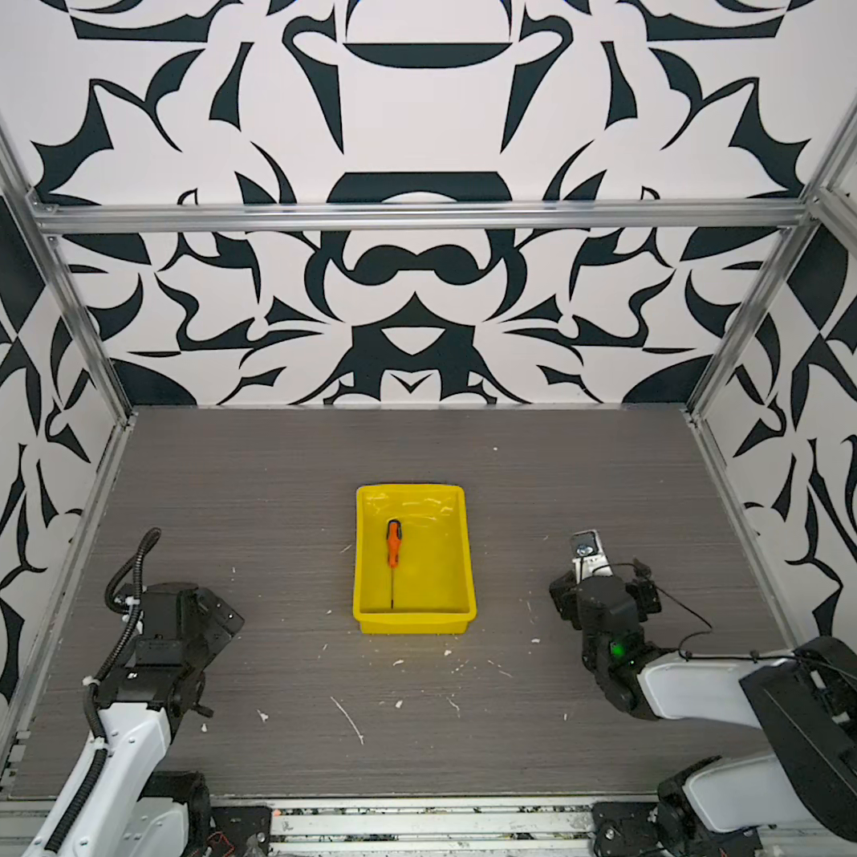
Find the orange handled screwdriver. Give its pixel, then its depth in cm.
(393, 533), 101.8 cm
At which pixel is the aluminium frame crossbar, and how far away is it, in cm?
(41, 216), 93.1 cm
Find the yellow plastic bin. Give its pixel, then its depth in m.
(412, 569), 0.996 m
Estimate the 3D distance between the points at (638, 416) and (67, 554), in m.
1.13
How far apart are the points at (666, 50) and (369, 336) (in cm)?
60.8
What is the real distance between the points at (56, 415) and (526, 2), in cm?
93.8
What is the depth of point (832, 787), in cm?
44.2
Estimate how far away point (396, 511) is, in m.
1.07
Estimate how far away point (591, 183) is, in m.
0.94
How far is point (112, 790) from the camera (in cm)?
49.7
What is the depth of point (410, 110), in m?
0.85
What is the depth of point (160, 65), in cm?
80.8
